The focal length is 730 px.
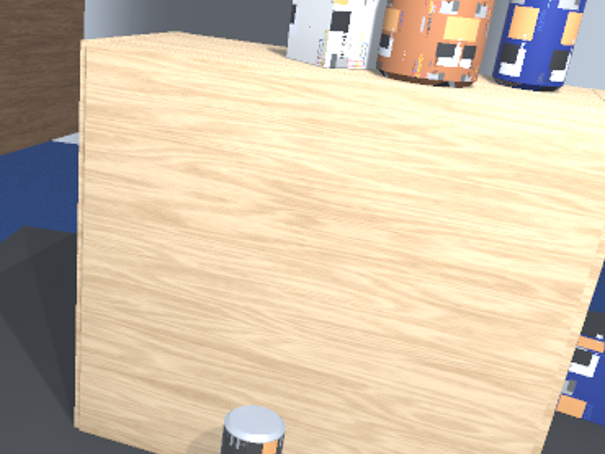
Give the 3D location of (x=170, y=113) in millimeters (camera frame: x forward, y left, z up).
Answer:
(642, 116, 100)

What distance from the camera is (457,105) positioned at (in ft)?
1.919

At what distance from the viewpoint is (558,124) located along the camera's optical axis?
572 mm

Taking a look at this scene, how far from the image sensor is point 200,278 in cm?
68.0

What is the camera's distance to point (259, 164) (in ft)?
2.085

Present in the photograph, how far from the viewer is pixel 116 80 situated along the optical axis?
0.646m

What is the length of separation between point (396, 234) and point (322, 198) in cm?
6.9

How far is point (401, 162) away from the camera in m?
0.607

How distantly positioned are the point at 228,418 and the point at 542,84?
1.325 ft

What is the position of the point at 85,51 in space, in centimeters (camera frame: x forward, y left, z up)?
(64.9, 19.4, 15.7)

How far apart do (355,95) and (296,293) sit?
182 millimetres

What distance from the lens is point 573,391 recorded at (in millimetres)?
952

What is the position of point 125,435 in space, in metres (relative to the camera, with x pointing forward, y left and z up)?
(0.755, 0.191, -0.225)

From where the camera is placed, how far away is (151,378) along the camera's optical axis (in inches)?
28.58

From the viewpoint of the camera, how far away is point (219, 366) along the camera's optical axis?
2.304 ft
